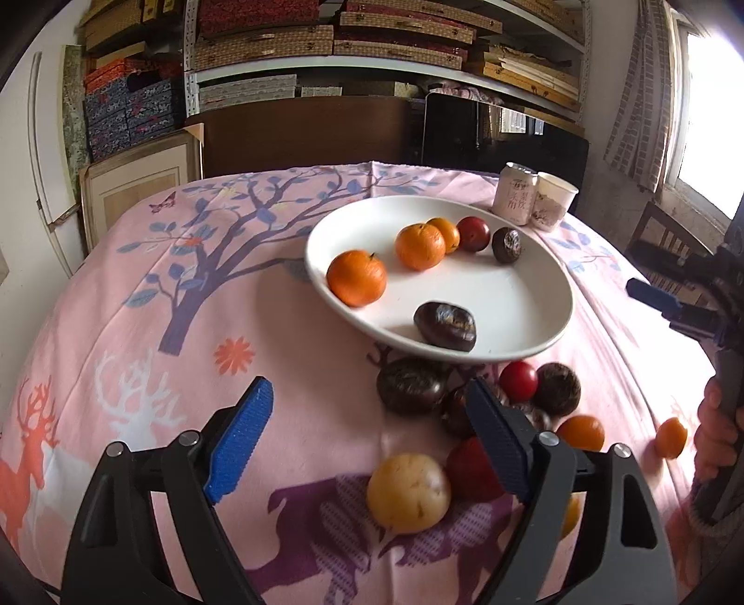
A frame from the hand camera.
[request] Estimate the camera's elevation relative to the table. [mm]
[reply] 164 mm
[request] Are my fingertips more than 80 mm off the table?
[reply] no
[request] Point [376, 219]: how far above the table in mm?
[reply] 15 mm
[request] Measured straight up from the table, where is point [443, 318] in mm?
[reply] 31 mm
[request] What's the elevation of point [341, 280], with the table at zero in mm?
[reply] 36 mm
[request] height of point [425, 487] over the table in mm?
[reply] 31 mm
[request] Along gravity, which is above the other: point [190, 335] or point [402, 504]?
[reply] point [402, 504]
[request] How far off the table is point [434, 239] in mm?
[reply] 38 mm
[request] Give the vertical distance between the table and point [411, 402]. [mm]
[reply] 19 mm
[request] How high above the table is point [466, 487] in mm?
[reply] 22 mm
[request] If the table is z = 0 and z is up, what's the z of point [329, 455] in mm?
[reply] 0 mm
